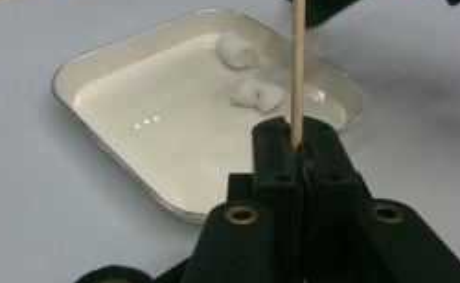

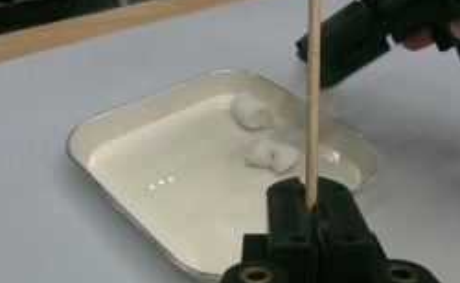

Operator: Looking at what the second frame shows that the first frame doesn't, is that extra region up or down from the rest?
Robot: up
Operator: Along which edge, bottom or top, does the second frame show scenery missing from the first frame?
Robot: top
